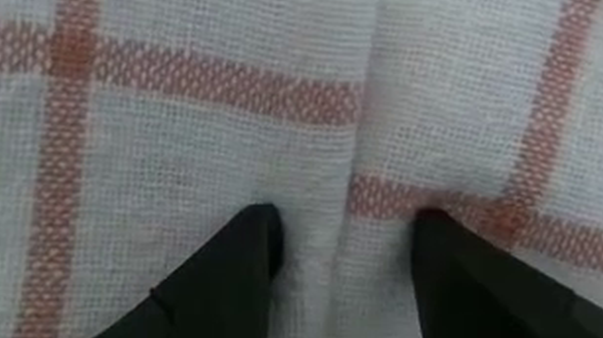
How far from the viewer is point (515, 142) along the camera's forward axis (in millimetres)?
108

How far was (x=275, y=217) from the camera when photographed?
0.346 ft

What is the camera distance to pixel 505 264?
0.085m

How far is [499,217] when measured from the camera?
0.111 meters

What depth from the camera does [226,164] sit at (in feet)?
0.352

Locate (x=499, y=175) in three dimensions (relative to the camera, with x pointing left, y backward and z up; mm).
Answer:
(-34, -109, -1)

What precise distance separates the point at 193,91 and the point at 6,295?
47 mm

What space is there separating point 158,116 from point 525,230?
0.066 meters

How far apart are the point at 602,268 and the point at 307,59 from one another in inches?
2.50

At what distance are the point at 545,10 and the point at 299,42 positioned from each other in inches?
1.65

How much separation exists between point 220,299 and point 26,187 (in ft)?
0.161

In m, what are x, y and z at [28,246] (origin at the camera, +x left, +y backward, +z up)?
(0.046, -0.106, -0.013)

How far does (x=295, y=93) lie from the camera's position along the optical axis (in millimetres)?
105

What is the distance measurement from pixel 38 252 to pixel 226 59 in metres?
0.045

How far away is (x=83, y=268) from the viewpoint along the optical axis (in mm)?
107

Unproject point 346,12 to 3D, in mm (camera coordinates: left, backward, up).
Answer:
(-7, -104, 26)

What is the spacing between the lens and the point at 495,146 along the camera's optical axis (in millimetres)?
108

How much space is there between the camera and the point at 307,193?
0.356 feet
